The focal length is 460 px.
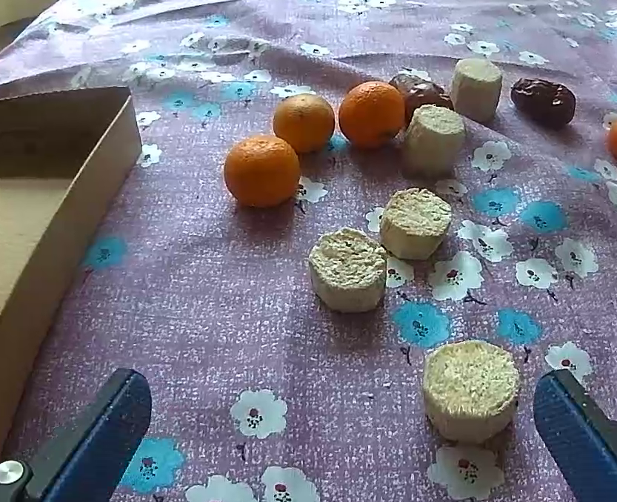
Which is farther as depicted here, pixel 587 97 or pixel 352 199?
pixel 587 97

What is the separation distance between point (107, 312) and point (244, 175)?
0.279 feet

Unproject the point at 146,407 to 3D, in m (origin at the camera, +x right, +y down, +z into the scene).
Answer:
(-0.042, 0.040, 0.107)

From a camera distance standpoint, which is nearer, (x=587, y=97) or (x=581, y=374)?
(x=581, y=374)

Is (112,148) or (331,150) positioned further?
(331,150)

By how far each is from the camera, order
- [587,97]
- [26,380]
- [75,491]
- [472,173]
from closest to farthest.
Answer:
[75,491] < [26,380] < [472,173] < [587,97]

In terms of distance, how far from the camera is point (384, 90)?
0.221 m

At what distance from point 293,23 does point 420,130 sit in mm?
201

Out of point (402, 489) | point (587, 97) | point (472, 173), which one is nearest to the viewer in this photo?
point (402, 489)

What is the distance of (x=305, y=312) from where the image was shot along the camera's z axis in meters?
0.177

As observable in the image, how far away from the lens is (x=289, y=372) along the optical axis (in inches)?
6.27

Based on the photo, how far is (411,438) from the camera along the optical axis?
143mm

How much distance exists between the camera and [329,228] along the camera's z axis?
206 mm

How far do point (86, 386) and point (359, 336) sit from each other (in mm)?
110

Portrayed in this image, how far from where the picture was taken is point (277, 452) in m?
0.141

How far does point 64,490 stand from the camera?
66mm

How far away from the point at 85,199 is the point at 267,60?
0.568 ft

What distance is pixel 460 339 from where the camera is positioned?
16.5 cm

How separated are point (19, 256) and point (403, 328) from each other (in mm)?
186

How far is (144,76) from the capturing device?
29.5cm

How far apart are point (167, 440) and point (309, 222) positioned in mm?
114

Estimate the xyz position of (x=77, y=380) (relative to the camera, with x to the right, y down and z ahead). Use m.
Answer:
(-0.092, 0.051, 0.159)

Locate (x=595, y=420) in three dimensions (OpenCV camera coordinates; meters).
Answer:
(0.059, 0.036, 0.076)
